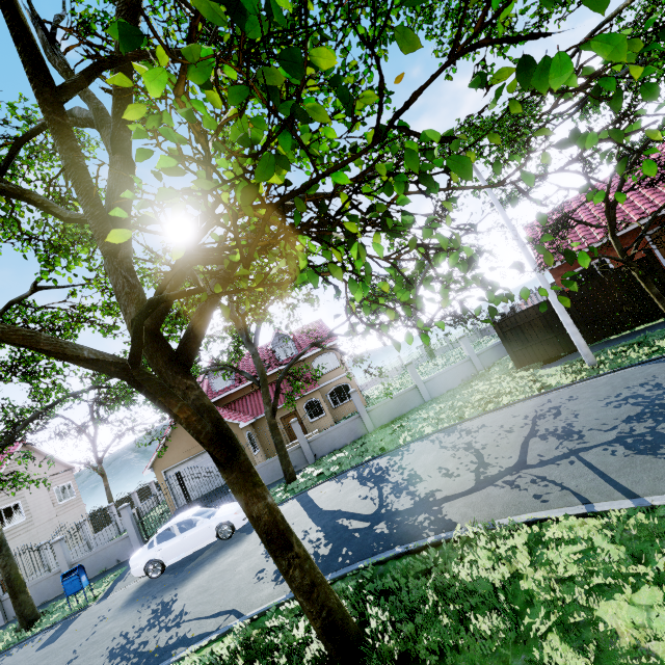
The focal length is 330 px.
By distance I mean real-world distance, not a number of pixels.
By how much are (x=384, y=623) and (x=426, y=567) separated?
3.87 feet

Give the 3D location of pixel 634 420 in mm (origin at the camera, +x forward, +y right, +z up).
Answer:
(7082, 6429, -1870)

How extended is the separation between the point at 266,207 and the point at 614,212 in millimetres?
12847

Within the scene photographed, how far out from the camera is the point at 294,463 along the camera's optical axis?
59.4 feet

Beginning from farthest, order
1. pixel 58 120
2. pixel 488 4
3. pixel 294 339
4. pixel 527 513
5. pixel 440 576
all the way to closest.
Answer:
pixel 294 339 → pixel 527 513 → pixel 440 576 → pixel 58 120 → pixel 488 4

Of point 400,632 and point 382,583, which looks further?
point 382,583

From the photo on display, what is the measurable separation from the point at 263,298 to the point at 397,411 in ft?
32.2

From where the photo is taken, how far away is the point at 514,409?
36.8 ft

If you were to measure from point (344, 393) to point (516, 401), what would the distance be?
18.3 metres

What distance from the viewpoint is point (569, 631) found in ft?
11.6

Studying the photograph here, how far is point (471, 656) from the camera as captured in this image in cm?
385

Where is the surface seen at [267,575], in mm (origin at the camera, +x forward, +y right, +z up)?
(8250, -1611, -6020)

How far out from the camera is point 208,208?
229 cm

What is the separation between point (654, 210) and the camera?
15.5 meters

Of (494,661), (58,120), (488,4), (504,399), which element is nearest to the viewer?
(488,4)

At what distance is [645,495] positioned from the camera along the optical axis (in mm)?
5020

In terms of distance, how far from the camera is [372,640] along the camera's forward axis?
4848mm

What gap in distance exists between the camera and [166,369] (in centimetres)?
470

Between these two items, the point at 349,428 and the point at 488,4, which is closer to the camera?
the point at 488,4

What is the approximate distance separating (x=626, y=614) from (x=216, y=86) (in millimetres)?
5773

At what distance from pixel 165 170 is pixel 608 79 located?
2.84 meters

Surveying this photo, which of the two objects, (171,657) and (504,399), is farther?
(504,399)

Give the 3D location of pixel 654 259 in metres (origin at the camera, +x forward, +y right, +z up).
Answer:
(12.27, 11.86, 2.70)
